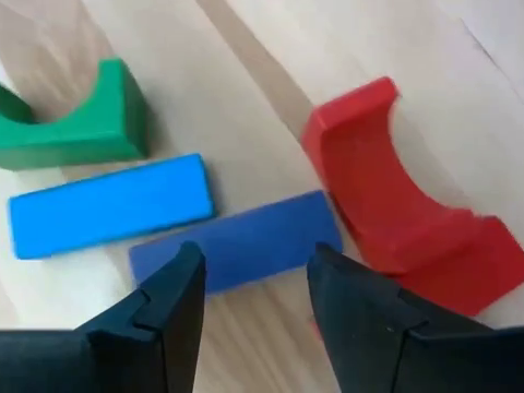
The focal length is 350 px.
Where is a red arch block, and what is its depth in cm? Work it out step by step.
Pixel: (405, 206)
Endpoints: (325, 103), (485, 307)
Apparent size = √((485 - 325)² + (307 - 103)²) = 259 px
True size ≈ 8.8 cm
Depth = focal length × true size / apparent size = 350 × 8.8 / 259 = 11.9 cm
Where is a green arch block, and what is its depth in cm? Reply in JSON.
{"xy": [56, 142], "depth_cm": 12.2}
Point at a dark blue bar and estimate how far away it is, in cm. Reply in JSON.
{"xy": [236, 248], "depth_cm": 12.7}
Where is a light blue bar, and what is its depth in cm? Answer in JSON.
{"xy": [109, 204], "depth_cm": 13.1}
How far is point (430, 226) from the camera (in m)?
0.116
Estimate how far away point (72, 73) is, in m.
0.157
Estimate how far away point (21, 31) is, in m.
0.162
